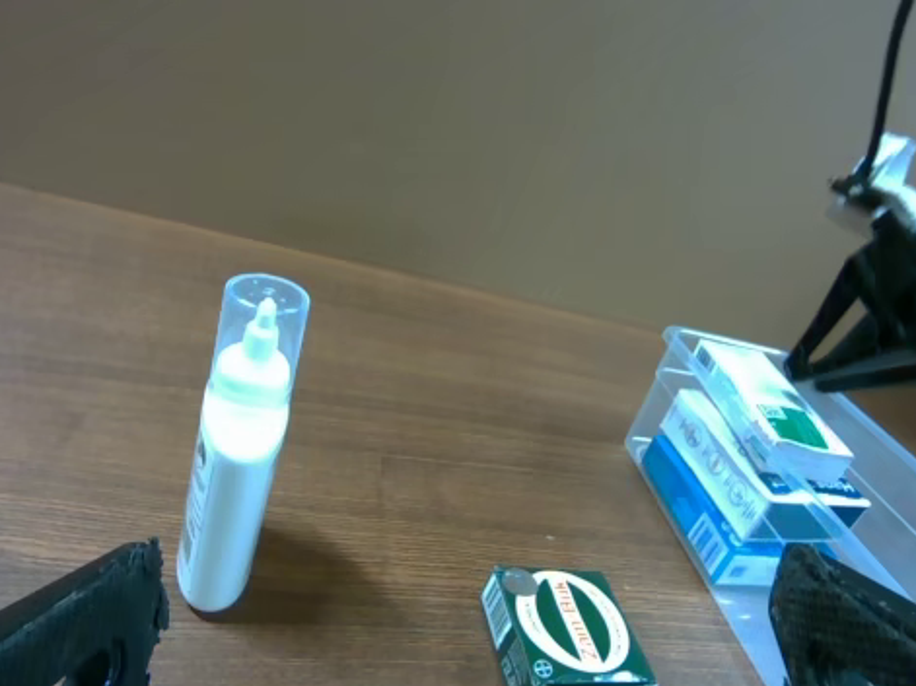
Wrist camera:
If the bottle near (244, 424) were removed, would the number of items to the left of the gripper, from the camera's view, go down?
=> yes
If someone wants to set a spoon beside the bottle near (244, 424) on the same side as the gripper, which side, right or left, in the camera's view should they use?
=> right
